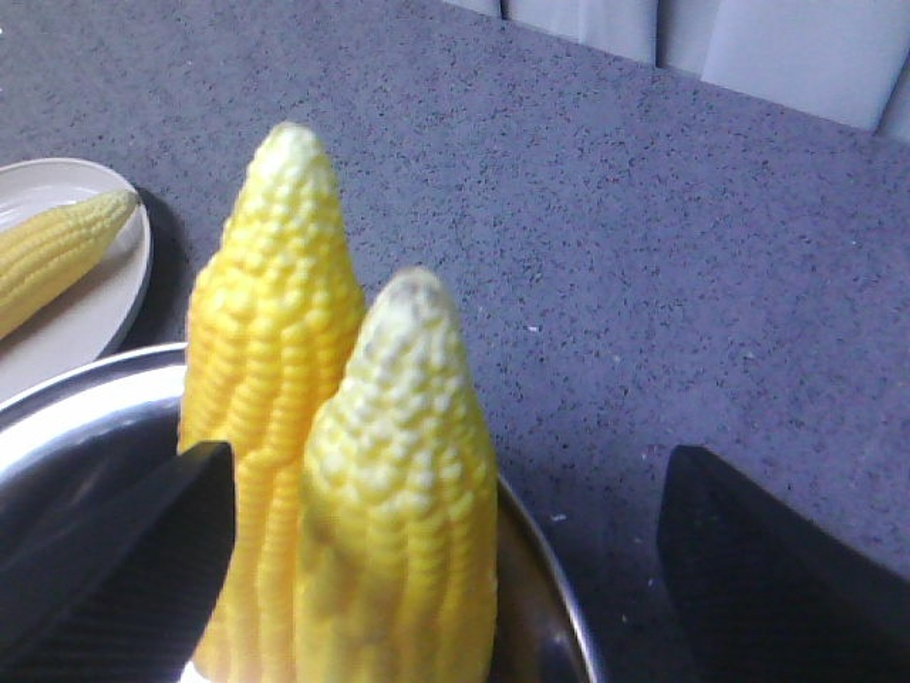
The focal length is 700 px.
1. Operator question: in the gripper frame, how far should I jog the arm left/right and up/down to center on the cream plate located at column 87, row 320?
left: 20.7 centimetres and down: 7.5 centimetres
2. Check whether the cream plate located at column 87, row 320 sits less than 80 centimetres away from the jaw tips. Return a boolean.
true
